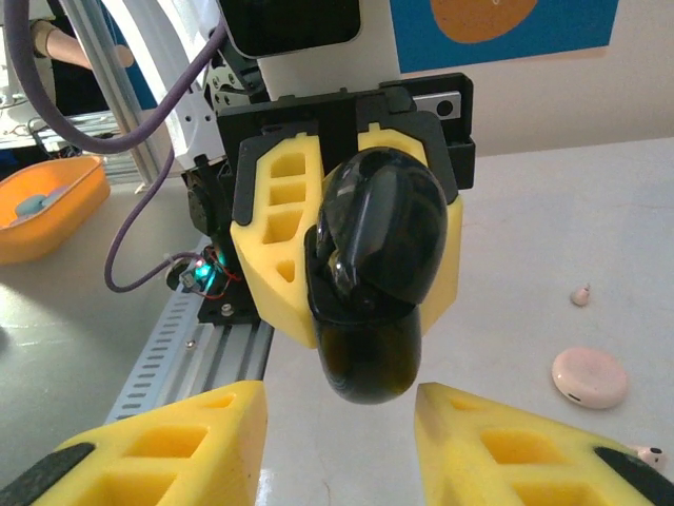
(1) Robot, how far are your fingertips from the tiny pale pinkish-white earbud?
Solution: 36.7 cm.
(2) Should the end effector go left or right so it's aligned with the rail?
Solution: Left.
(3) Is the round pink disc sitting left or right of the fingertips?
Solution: Right.
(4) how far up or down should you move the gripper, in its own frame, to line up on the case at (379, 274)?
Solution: 3.6 cm up.
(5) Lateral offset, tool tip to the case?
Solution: 0.7 cm to the right.
